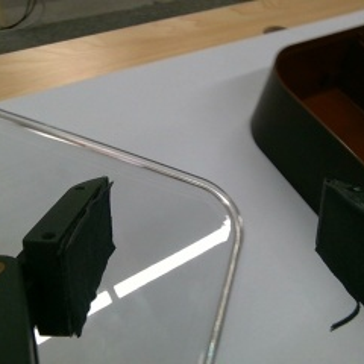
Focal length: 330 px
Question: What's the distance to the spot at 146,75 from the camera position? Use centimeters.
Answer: 31.4

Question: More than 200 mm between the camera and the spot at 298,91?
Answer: yes

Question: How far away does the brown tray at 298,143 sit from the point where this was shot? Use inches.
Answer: 9.4

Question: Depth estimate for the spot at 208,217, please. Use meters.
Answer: 0.236

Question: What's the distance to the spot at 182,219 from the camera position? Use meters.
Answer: 0.233

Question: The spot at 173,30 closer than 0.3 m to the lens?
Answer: no

